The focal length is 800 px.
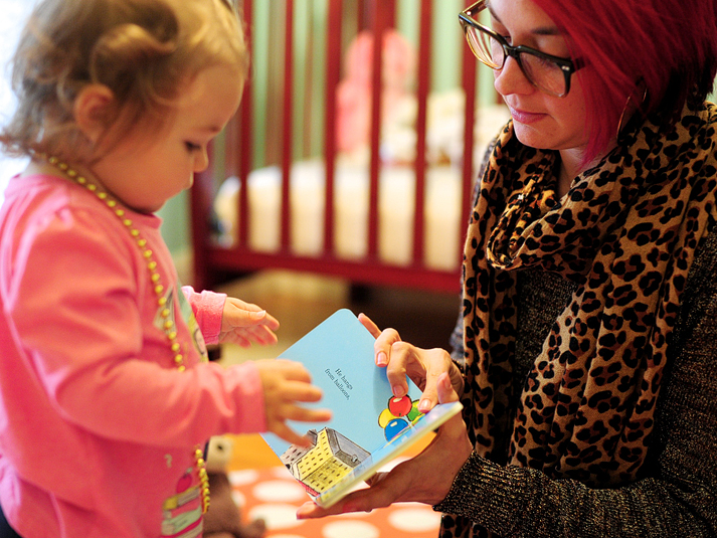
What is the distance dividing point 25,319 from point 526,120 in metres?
0.56

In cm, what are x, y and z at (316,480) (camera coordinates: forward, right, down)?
(77, -4, 20)

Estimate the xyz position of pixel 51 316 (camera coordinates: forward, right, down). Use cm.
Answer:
(57, -22, 3)

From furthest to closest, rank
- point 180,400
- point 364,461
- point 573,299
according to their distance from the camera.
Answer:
point 573,299, point 364,461, point 180,400

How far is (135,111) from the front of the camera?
1.96 ft

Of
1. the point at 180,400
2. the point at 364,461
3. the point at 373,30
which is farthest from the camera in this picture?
the point at 373,30

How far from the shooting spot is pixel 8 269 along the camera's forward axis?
615 millimetres

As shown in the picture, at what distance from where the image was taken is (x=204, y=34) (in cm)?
61

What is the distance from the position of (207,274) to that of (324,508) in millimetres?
2141

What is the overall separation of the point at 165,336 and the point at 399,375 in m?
0.27

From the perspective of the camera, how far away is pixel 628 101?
0.83m

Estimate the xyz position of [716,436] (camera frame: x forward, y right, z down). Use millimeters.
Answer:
(789, 357, 168)

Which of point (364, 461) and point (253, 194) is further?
point (253, 194)

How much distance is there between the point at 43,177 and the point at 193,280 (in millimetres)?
2255

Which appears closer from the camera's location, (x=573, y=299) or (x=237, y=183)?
(x=573, y=299)

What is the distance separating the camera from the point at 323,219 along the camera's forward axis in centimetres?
260

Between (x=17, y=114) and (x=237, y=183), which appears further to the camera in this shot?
(x=237, y=183)

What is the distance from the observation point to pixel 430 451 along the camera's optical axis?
2.68ft

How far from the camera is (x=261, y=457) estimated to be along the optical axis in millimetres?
1927

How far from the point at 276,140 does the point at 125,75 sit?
9.06ft

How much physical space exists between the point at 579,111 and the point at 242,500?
1207 mm

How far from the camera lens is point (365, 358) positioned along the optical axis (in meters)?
0.84

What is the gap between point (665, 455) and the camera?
83cm
